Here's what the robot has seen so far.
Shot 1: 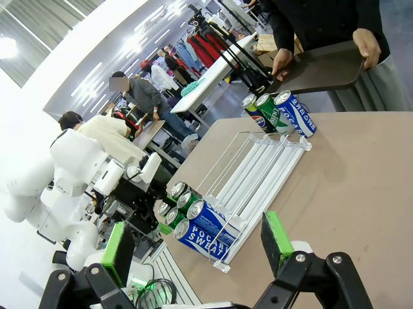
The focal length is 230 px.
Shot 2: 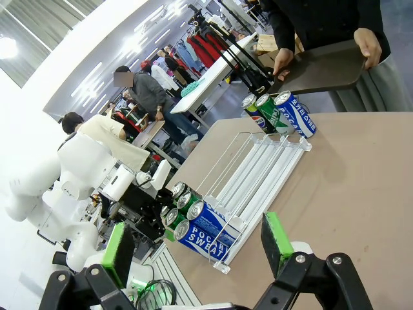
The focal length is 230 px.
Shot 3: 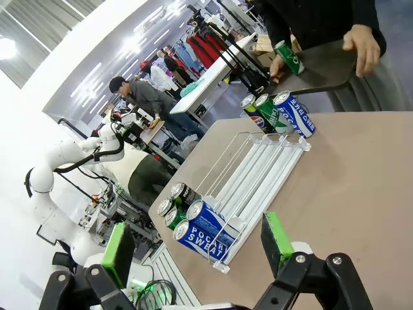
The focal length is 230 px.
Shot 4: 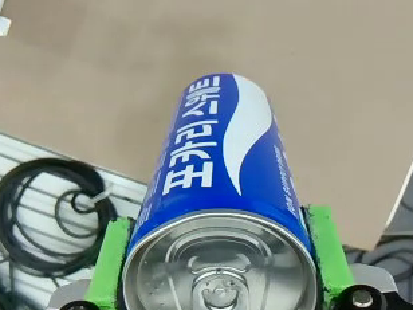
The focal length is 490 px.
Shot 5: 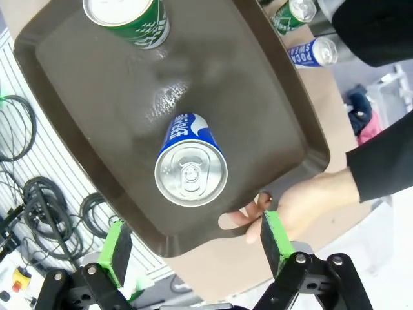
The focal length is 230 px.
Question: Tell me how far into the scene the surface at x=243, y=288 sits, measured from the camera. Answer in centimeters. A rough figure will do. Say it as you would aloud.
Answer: Sixty-four centimetres.

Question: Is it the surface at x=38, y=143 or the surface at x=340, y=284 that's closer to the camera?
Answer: The surface at x=340, y=284.

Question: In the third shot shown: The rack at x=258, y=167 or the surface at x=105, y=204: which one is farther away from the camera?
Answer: The surface at x=105, y=204.

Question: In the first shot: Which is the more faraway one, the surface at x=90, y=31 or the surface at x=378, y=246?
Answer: The surface at x=90, y=31.

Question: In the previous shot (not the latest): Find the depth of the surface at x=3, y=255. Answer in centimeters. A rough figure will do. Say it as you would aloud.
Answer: Sixty-seven centimetres.

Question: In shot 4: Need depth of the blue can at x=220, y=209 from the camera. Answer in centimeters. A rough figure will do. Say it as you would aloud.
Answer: Twelve centimetres.

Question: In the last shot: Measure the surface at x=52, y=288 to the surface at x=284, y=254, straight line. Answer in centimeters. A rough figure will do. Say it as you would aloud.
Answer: Eleven centimetres.

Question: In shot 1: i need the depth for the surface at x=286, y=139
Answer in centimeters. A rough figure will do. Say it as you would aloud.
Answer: Sixty-one centimetres.

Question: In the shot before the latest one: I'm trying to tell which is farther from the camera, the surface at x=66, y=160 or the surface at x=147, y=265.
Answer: The surface at x=66, y=160.

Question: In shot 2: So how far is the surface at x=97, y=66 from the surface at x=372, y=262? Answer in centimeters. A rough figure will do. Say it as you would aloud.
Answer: Four hundred eighty-two centimetres.

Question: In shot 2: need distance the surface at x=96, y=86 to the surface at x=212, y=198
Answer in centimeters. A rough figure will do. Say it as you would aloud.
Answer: Four hundred thirty-one centimetres.

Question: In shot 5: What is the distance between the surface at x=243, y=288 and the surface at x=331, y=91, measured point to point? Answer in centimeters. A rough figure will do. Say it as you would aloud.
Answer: Sixty centimetres.

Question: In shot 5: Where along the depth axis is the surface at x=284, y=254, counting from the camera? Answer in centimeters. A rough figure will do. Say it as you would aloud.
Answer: Eleven centimetres.

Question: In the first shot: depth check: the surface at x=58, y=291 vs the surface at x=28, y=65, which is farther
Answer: The surface at x=28, y=65.

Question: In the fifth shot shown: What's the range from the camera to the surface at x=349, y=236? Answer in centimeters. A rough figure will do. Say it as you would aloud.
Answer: One hundred sixty-one centimetres.

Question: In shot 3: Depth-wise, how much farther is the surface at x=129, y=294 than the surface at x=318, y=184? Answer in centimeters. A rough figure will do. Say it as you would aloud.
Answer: Forty-two centimetres.

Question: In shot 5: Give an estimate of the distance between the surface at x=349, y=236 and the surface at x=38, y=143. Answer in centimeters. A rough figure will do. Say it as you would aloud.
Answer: Two hundred nine centimetres.

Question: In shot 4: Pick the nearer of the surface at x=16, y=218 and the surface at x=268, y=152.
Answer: The surface at x=268, y=152.

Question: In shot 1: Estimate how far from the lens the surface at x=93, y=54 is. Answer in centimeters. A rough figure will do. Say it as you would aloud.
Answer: Three hundred eighty-five centimetres.

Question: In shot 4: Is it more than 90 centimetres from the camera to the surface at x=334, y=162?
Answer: No.

